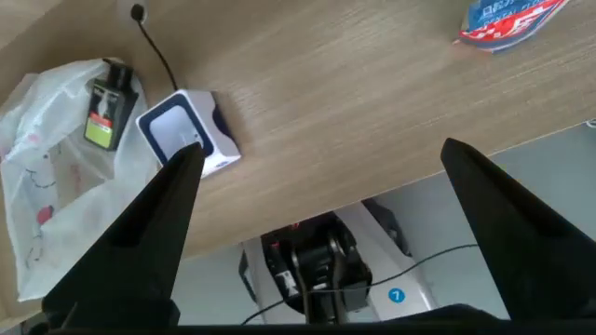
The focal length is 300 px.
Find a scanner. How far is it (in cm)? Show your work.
Position in the image: (172, 126)
Endpoints: (154, 153), (222, 117)
Span in pixels = √((222 - 154)² + (153 - 117)²) = 77 px
True span ≈ 10.5 cm
Depth = focal length · true span / span in pixels = 300 · 10.5 / 77 = 40.9 cm
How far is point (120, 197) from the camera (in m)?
0.452
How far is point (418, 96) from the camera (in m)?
0.376
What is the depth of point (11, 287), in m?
0.602
